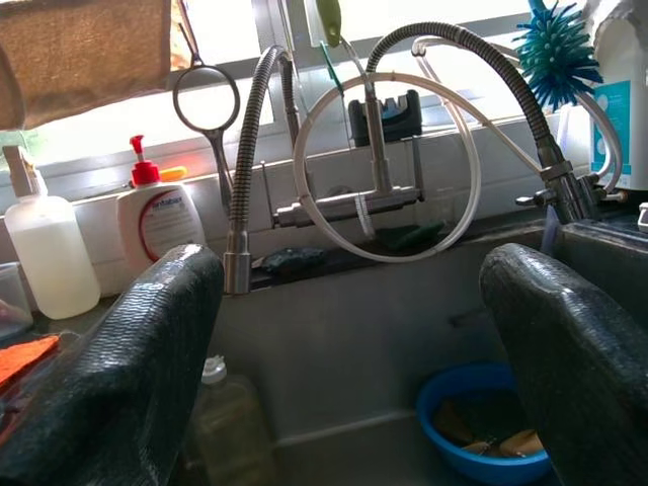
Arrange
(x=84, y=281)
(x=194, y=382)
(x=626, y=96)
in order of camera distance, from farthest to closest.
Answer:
(x=84, y=281), (x=626, y=96), (x=194, y=382)

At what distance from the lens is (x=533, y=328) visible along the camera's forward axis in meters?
0.076

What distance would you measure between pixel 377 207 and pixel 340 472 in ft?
1.026

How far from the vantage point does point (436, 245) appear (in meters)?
0.480

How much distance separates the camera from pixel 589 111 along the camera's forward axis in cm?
37.6

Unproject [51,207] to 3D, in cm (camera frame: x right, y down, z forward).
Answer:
(-32.2, -3.9, 46.6)

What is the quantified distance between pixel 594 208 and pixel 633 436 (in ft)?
1.139

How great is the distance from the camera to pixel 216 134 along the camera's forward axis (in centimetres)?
50.3

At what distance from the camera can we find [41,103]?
0.472 metres

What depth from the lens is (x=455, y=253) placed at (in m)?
0.493

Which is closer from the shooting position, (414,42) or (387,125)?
(414,42)

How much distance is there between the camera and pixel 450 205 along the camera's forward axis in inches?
20.02

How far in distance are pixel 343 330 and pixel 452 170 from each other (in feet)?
0.798

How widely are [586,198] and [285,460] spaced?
438 mm

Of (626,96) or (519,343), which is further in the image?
(626,96)

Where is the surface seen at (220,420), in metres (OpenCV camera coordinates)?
(-0.115, 0.195, 0.432)

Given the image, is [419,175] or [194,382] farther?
[419,175]

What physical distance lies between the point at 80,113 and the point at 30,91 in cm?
5.2

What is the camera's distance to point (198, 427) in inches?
16.93

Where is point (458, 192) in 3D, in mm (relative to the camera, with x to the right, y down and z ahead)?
(168, -61, 510)

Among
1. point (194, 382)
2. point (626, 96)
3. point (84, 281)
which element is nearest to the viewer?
point (194, 382)

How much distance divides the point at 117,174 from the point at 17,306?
0.207 m

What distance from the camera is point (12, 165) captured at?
16.89 inches
